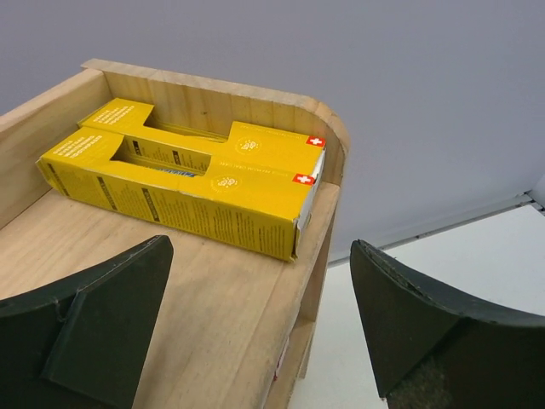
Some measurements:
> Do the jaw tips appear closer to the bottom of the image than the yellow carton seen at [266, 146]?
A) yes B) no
A
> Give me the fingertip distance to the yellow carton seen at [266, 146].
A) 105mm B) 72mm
B
